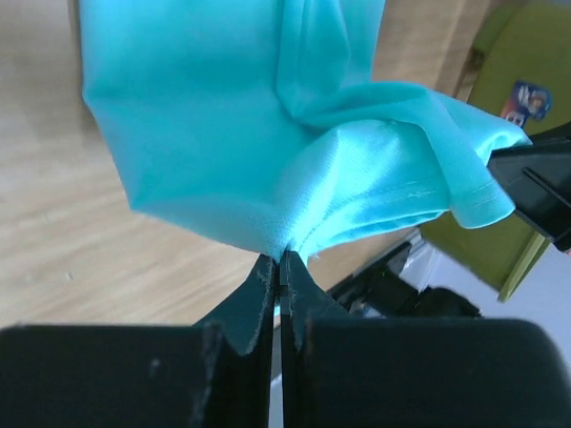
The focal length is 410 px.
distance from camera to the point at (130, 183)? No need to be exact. 19 centimeters
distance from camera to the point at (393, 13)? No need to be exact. 33 centimeters
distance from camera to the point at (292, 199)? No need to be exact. 15 centimeters
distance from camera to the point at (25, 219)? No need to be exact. 20 centimeters
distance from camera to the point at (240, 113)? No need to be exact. 24 centimeters
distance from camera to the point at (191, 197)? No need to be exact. 18 centimeters
